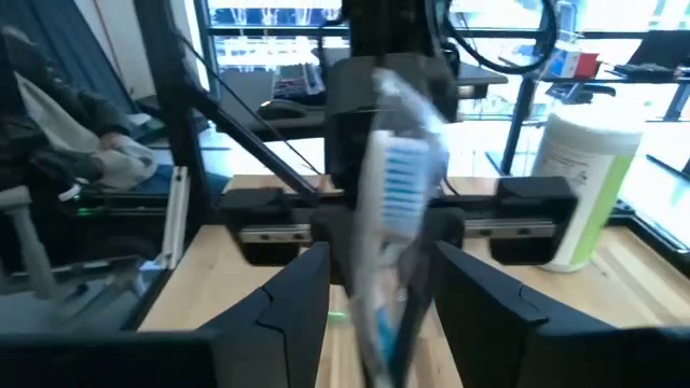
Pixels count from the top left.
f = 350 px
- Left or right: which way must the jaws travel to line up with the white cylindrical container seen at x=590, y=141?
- Going by the photo, right.
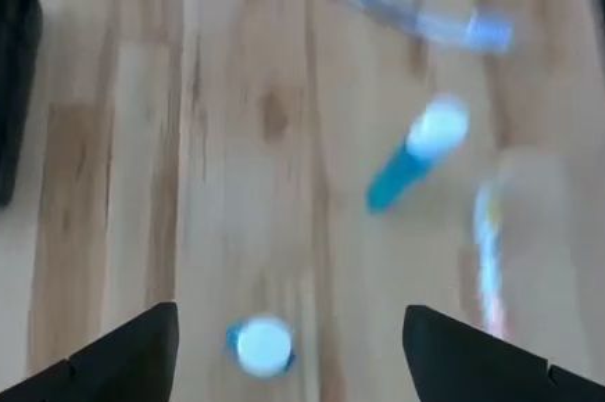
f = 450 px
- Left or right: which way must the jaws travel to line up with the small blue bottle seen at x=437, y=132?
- Going by the photo, right.
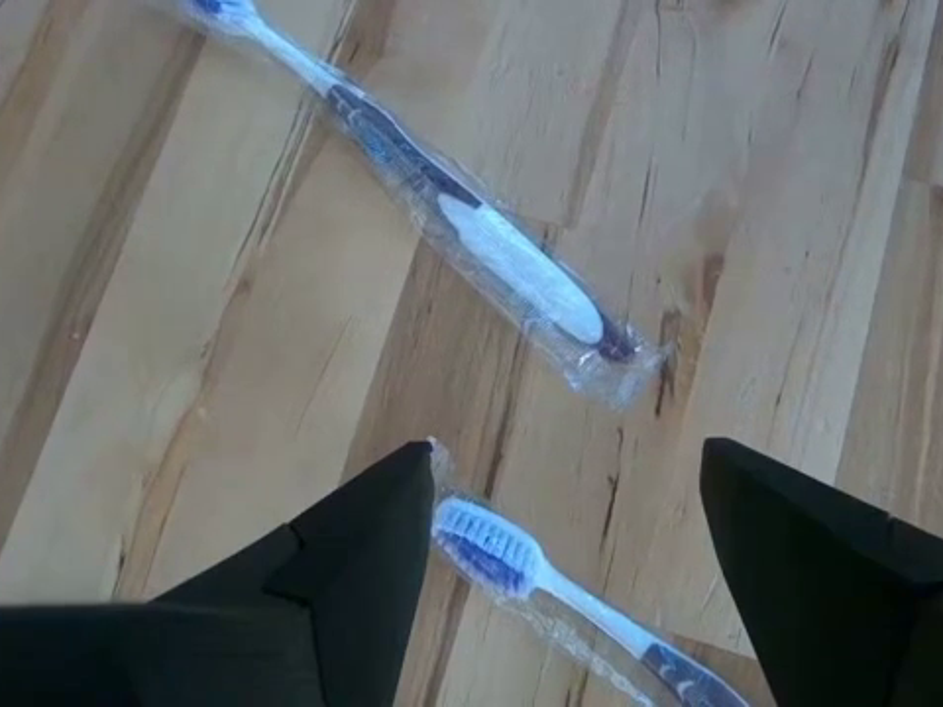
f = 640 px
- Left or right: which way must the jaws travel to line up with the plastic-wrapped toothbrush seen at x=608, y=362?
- Going by the photo, right.
